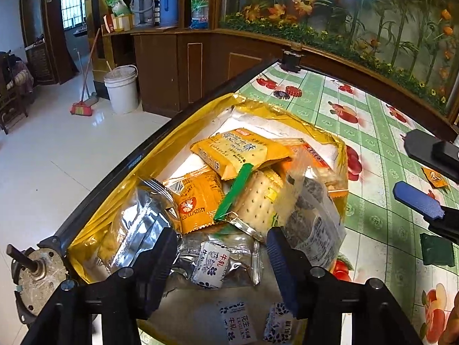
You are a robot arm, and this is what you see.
Checking the green fruit-print cloth against the yellow cracker packet at (241, 154), the one with less depth is the yellow cracker packet.
To grasp the candy packet at (213, 263), the gripper must open about 2.4 centimeters.
The Euclidean distance from the silver packet at (140, 222) to the yellow cracker packet at (241, 154) measures 11.2 centimeters.
